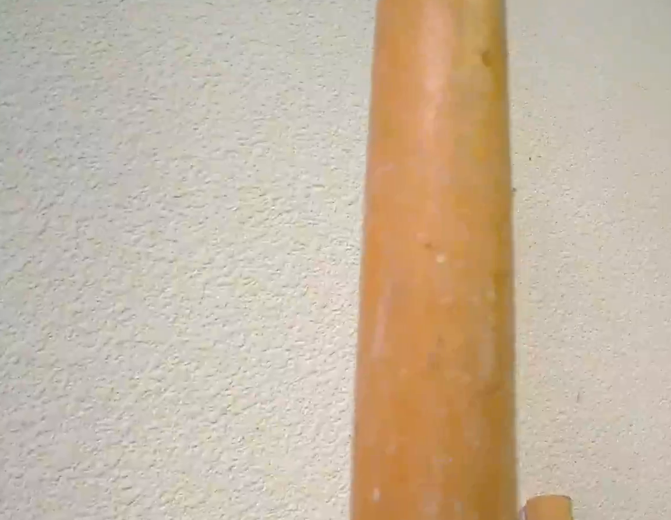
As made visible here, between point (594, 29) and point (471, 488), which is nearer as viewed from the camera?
point (471, 488)

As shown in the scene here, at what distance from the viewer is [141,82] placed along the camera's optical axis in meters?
0.337

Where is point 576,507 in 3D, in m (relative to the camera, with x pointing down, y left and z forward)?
(0.170, -0.166, 0.355)

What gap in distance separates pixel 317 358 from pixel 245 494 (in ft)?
0.274

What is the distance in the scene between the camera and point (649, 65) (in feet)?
1.749

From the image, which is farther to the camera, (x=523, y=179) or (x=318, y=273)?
(x=523, y=179)

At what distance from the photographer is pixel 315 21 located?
0.394 m

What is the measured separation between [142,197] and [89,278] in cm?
5.2

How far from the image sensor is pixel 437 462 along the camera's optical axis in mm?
90

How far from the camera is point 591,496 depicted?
1.189 feet

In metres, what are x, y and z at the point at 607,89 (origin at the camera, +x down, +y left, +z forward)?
(-0.161, -0.240, 0.494)

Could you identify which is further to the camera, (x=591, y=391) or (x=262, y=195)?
(x=591, y=391)

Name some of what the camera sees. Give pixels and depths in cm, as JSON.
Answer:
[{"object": "stick", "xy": [434, 266], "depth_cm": 10.1}]

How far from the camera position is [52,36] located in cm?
32.7

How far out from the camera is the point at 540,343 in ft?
1.263

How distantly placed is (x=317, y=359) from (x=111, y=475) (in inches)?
4.76

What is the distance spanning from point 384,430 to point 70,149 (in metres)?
0.275

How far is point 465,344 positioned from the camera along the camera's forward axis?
0.318 feet
